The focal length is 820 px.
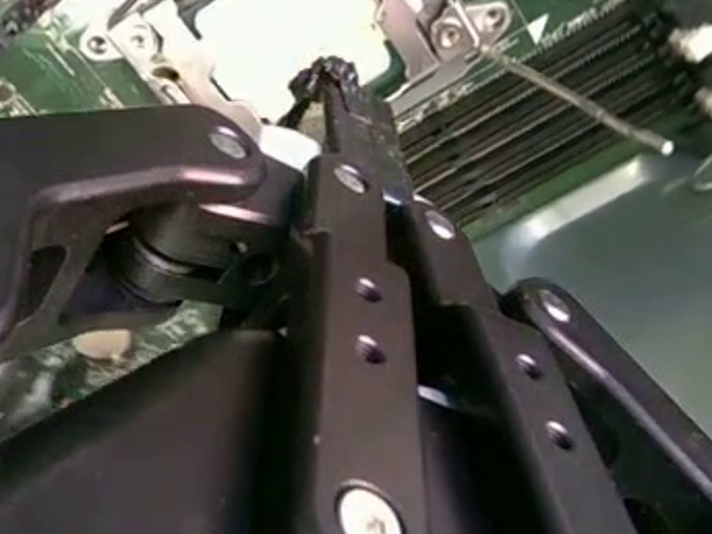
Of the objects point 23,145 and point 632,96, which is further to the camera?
point 632,96

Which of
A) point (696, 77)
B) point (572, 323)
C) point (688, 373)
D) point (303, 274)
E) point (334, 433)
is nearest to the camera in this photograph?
point (334, 433)

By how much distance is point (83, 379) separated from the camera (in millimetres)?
290

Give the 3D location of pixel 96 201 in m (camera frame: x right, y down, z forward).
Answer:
(-0.030, -0.008, 0.094)

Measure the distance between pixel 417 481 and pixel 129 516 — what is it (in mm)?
25

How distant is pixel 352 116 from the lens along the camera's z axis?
5.96 inches

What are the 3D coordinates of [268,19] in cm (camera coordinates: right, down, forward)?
(-2.3, -6.5, 21.1)

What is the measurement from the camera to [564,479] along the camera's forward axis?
84mm

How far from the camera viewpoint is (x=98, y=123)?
0.336 ft

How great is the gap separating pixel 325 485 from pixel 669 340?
0.528 ft

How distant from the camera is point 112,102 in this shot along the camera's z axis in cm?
23.1

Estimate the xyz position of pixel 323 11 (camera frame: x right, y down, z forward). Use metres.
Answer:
(-0.008, -0.067, 0.211)

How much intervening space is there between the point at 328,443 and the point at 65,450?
0.073 ft

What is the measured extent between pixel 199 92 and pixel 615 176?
129mm

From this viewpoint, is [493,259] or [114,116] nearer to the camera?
[114,116]

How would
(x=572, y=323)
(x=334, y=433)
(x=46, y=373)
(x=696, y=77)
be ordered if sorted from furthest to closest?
(x=46, y=373), (x=696, y=77), (x=572, y=323), (x=334, y=433)

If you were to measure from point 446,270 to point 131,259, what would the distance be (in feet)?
0.144

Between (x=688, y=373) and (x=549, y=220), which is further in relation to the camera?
(x=549, y=220)

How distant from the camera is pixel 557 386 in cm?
10.0

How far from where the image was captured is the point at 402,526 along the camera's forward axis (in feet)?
0.229

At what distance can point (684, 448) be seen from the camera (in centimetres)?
10.8

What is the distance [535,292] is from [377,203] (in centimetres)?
2.8

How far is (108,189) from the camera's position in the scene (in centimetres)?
9.4
